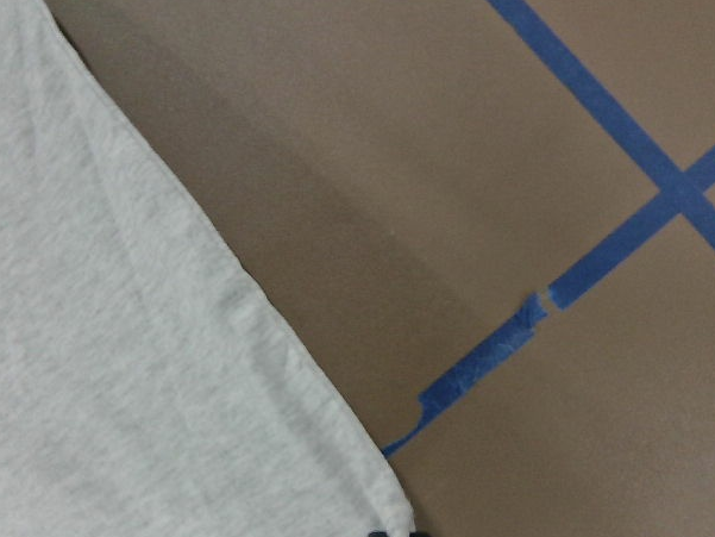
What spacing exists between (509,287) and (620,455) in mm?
70

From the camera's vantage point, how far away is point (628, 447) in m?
0.20

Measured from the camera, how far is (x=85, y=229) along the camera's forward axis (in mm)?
214

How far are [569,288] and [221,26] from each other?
16.5 centimetres

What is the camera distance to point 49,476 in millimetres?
205

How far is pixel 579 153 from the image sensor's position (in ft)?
0.66

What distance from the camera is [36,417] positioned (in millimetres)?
208

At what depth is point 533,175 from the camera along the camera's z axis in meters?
0.20

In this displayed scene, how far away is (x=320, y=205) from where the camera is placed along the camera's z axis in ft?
0.68

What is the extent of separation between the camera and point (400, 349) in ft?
0.67

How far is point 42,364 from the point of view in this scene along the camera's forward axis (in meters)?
0.21

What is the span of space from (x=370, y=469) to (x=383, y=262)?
73 mm

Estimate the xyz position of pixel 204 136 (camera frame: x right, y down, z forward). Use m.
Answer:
(-0.060, -0.051, 0.213)

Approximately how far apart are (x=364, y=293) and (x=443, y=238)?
35 millimetres

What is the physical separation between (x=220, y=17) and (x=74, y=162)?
8.1 cm

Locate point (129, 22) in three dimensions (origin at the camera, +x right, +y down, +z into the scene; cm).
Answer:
(-9.1, -9.8, 21.8)

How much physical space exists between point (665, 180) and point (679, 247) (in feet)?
0.08

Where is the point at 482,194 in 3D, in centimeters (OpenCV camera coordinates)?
(4.6, -2.7, 20.3)
